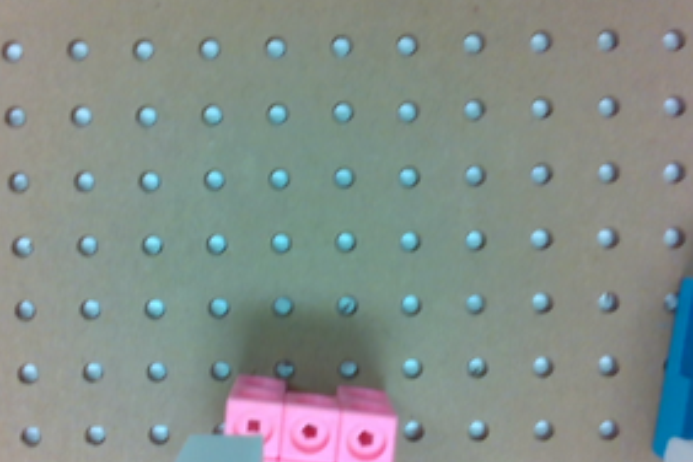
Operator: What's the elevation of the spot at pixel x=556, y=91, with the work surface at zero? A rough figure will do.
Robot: Around 0 millimetres
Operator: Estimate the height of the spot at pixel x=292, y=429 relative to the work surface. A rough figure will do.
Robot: Around 39 millimetres
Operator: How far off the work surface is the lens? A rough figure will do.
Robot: Around 295 millimetres
